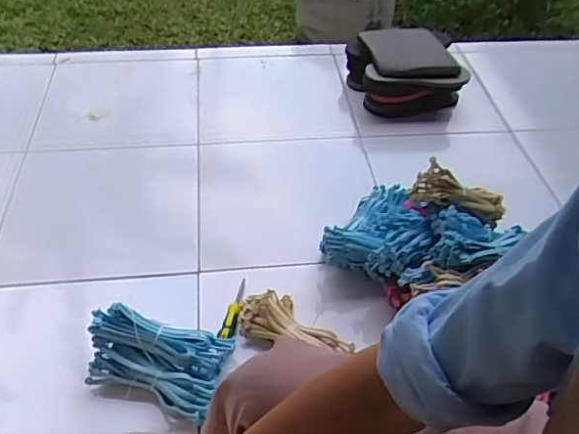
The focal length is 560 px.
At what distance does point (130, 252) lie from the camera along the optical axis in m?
2.026

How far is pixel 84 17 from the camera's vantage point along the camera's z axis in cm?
206.8

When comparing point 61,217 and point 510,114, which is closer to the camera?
point 510,114

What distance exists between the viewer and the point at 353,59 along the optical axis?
134.3cm

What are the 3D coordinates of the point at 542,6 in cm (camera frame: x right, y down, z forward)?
(88.4, -73.6, 195.1)

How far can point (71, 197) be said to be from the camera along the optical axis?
1749 mm

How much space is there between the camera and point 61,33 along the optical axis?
202.3cm

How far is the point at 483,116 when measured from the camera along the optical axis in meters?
1.333

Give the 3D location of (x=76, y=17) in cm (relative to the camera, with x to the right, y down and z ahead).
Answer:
(-79.2, -74.4, 208.2)

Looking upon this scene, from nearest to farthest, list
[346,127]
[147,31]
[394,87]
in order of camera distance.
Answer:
1. [394,87]
2. [346,127]
3. [147,31]

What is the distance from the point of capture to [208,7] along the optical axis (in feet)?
7.253

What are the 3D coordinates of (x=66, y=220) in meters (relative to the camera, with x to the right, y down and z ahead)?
(-0.729, 0.011, 1.814)

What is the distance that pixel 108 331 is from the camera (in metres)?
0.841

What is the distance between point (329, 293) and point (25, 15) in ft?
5.695

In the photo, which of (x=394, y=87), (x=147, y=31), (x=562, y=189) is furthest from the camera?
(x=147, y=31)

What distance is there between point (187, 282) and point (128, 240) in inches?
10.69

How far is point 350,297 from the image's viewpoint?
1003 mm

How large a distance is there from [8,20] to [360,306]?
5.755 feet

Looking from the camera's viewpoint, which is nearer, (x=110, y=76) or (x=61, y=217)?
(x=110, y=76)

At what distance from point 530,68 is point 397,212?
2.581ft

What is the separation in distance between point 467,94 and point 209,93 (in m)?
0.686

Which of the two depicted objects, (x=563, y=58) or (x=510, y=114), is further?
(x=563, y=58)

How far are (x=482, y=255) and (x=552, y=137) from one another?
2.274ft
